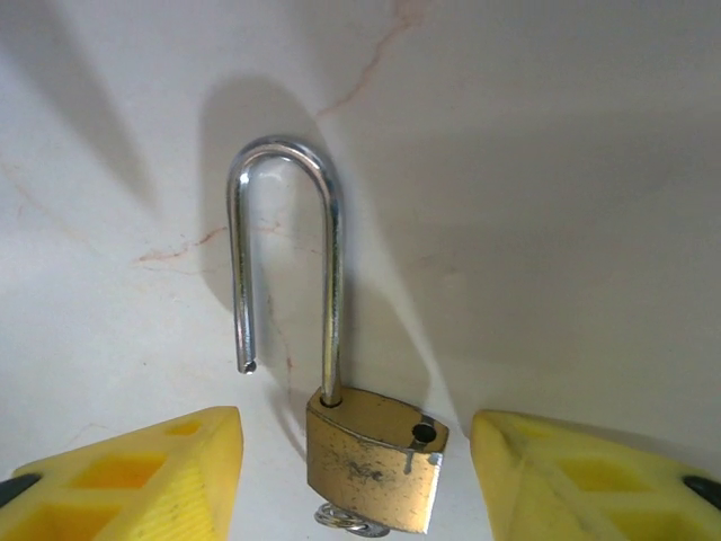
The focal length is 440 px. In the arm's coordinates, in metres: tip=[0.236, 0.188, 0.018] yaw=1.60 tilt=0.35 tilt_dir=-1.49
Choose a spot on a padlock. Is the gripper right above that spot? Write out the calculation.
Padlock: pixel (376, 448)
Where the gripper would land: (364, 428)
Error right in the picture ≈ 0.005 m
Error up in the picture ≈ 0.003 m
Picture right, in the arm's axes = (cos(yaw), sin(yaw)) = (cos(1.60), sin(1.60)) = (-0.029, 1.000)
Picture up, in the arm's axes = (-sin(yaw), cos(yaw)) = (-1.000, -0.029)
Move = error right * picture right + error up * picture up = 0.005 * (-0.029, 1.000) + 0.003 * (-1.000, -0.029) = (-0.003, 0.005) m
Goal = tip + move = (0.236, 0.188) + (-0.003, 0.005) = (0.233, 0.193) m
Length of the move = sqrt((-0.003)^2 + 0.005^2) = 0.006 m
Lined up (within 0.02 m)? 0.006 < 0.02, so yes
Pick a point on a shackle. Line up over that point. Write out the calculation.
Shackle: pixel (288, 149)
Where the gripper would land: (364, 428)
Error right in the picture ≈ -0.017 m
Error up in the picture ≈ 0.057 m
Picture right, in the arm's axes = (cos(yaw), sin(yaw)) = (cos(1.60), sin(1.60)) = (-0.029, 1.000)
Picture up, in the arm's axes = (-sin(yaw), cos(yaw)) = (-1.000, -0.029)
Move = error right * picture right + error up * picture up = -0.017 * (-0.029, 1.000) + 0.057 * (-1.000, -0.029) = (-0.057, -0.019) m
Goal = tip + move = (0.236, 0.188) + (-0.057, -0.019) = (0.179, 0.169) m
Length of the move = sqrt((-0.057)^2 + (-0.019)^2) = 0.060 m
Lined up before moving (within 0.02 m)? 0.060 >= 0.02, so no
